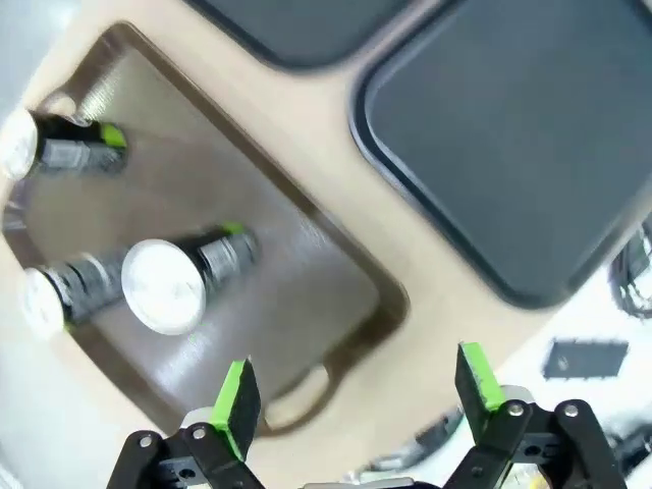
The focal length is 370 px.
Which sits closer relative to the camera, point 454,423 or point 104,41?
point 104,41

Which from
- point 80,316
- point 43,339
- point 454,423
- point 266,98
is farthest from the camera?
point 454,423

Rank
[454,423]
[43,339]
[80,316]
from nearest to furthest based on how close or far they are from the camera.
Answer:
[80,316] → [43,339] → [454,423]

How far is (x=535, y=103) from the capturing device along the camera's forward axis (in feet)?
0.840

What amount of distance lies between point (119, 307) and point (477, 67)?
1.307 ft

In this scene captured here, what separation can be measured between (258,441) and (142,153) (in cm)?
30.9

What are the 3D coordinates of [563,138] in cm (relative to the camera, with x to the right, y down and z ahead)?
(19.8, -10.7, 26.0)

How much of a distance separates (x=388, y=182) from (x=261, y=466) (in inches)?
12.79

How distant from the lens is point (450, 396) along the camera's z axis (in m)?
0.322

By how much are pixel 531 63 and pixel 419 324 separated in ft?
0.813

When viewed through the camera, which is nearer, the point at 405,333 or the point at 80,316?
the point at 80,316

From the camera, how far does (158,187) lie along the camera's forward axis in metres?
0.298

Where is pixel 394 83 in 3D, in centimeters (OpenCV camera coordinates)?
(4.9, -14.2, 26.4)

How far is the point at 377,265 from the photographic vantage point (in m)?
0.284

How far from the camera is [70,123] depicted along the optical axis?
0.714 ft

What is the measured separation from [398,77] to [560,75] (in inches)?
5.79

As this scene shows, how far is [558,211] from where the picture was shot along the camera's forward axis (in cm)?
27.4

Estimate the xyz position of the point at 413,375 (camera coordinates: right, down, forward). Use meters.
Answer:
(0.073, 0.103, 0.320)

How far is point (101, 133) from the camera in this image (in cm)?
25.2

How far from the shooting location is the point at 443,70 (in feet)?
0.848

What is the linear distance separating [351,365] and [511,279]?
0.155m

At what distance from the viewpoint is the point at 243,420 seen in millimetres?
111

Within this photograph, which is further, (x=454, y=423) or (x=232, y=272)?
(x=454, y=423)
